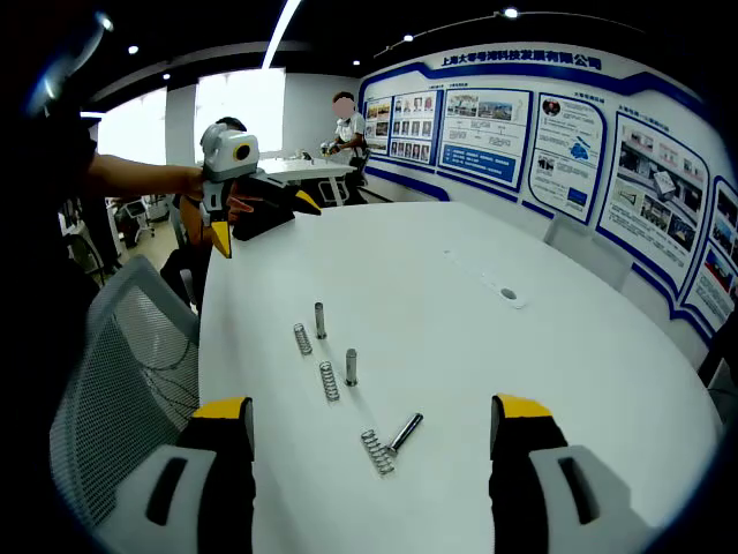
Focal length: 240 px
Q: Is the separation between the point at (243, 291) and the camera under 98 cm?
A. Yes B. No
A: A. Yes
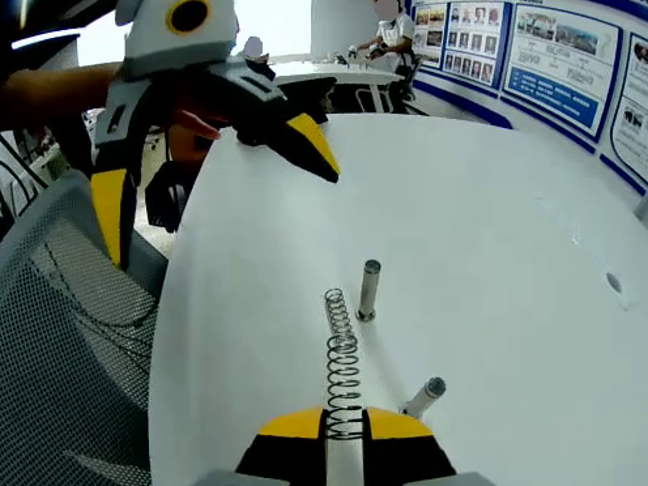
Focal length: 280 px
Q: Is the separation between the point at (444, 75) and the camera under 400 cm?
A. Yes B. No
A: A. Yes
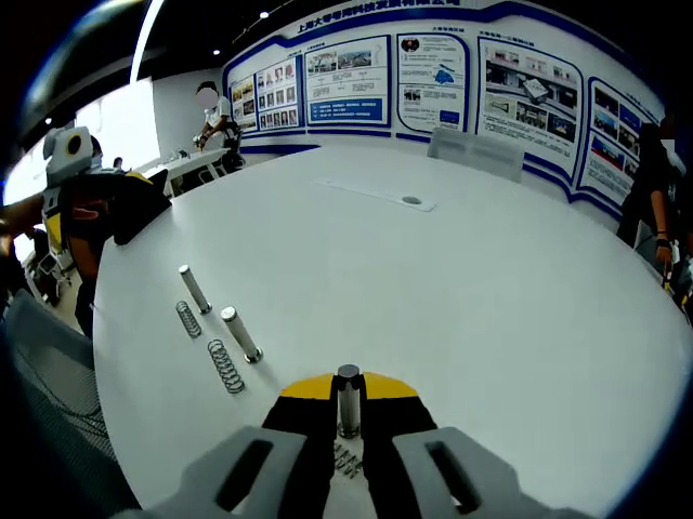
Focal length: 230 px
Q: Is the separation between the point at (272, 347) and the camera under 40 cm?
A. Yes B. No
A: A. Yes
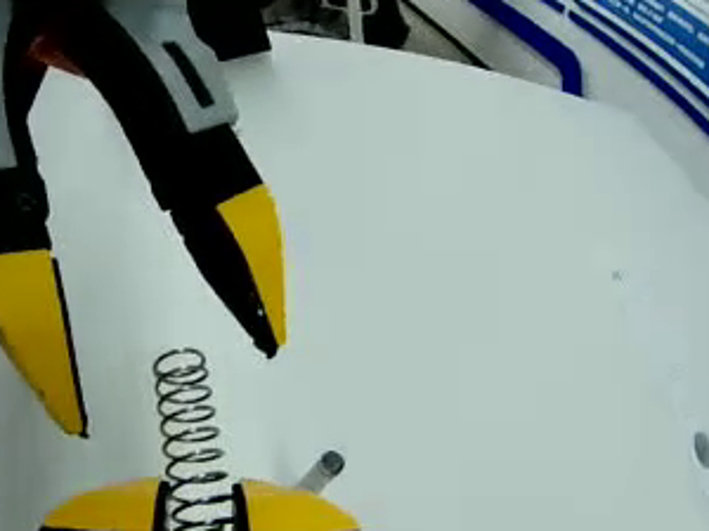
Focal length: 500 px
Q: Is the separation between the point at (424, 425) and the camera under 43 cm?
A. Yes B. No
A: A. Yes
